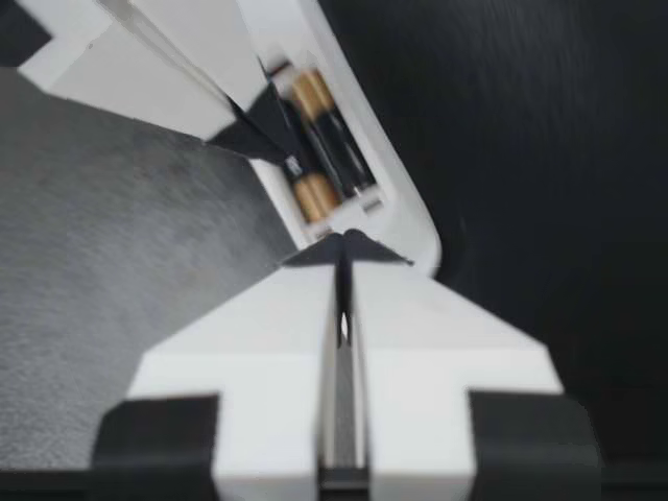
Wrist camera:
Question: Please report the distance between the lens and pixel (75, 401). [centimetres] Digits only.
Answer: 29.4

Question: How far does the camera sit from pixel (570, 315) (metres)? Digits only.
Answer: 0.228

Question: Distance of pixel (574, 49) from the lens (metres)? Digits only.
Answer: 0.230

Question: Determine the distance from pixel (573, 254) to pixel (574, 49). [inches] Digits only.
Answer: 2.8

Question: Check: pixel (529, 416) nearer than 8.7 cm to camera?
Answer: yes

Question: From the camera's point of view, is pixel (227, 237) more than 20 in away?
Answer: no

